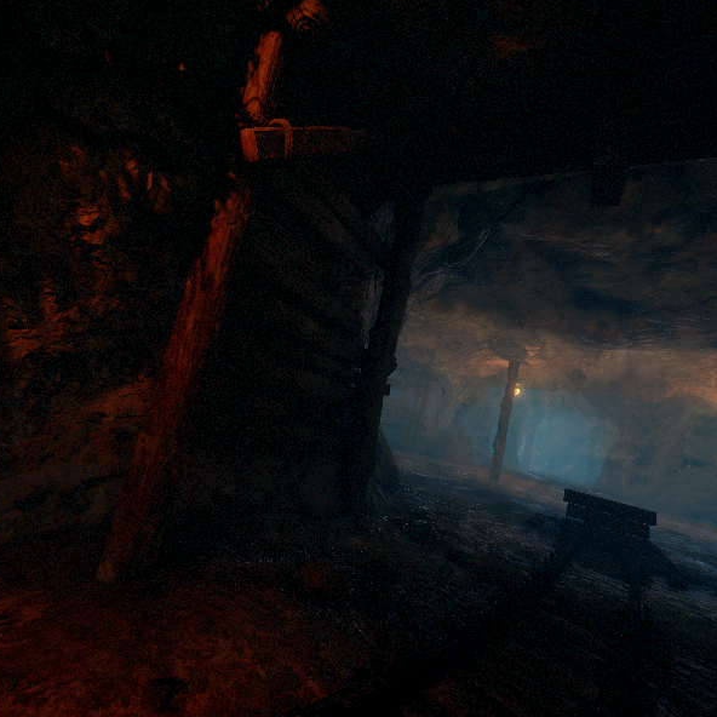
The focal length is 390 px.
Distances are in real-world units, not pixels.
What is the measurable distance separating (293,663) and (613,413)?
84.2 ft

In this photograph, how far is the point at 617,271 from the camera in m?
7.56

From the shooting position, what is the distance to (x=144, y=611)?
73.8 inches

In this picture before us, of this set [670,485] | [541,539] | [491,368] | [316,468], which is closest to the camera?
[316,468]

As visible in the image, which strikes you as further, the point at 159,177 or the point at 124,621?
the point at 159,177

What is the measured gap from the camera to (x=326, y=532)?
381 centimetres

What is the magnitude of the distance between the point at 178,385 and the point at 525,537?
525 centimetres

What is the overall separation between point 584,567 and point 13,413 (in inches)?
233

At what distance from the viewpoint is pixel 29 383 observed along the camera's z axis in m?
2.42

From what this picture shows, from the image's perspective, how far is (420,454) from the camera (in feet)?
60.9

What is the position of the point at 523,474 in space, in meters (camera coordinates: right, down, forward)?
(9.04, 6.37, 21.26)

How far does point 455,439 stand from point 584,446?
1652 cm

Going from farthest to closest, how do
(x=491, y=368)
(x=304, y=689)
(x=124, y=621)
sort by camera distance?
(x=491, y=368), (x=124, y=621), (x=304, y=689)

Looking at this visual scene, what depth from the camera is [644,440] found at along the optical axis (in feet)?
71.8

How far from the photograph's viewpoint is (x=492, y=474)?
49.0 ft

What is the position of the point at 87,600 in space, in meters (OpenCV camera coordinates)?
(-1.42, 1.27, 1.97)

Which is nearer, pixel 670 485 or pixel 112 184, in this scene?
pixel 112 184

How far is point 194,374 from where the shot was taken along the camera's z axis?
240 centimetres

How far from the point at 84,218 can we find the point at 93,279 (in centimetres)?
36

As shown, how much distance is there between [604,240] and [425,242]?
9.39ft

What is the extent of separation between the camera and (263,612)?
201 centimetres

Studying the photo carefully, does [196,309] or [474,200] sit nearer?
[196,309]

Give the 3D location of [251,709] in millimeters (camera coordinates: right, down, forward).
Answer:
(-419, 1368, 1467)
